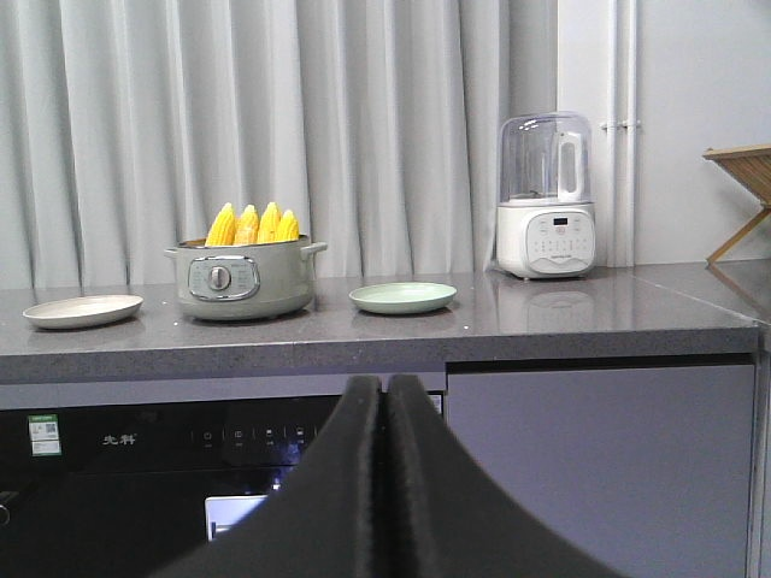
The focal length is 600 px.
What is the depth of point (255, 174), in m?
1.490
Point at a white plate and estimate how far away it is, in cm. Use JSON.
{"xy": [124, 306], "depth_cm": 108.7}
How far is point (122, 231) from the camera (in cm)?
152.8
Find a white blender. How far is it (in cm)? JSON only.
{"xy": [547, 235], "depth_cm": 128.3}
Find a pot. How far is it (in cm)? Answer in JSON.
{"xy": [239, 282], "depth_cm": 98.4}
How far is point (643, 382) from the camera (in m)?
0.901
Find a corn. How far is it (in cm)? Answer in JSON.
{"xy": [223, 228], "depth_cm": 114.1}
